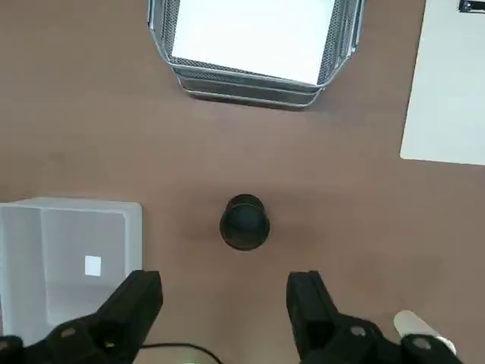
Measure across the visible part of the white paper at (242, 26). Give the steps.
Physical size ≈ 21.1 cm
Edge pixels: (178, 14), (324, 42)
Size in pixels = √((324 - 178)² + (42 - 14)²) = 149 px
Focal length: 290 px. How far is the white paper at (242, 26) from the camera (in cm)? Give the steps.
Distance = focal length · physical size / size in pixels = 290 · 21.1 / 149 = 41.1 cm
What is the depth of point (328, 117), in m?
0.586
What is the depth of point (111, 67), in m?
0.572
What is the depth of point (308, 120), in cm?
58.7
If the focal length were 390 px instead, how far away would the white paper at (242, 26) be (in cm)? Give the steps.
Distance = focal length · physical size / size in pixels = 390 · 21.1 / 149 = 55.2 cm
